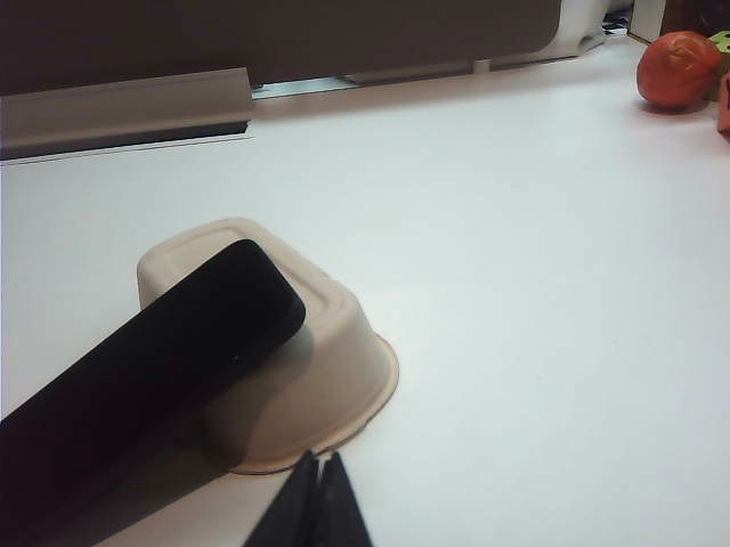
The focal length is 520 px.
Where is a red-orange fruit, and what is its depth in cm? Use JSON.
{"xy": [680, 70], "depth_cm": 51.9}
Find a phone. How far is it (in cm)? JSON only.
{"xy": [149, 365], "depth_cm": 23.1}
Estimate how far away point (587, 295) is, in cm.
32.3
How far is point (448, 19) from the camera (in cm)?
67.3
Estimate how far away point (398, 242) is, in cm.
39.6
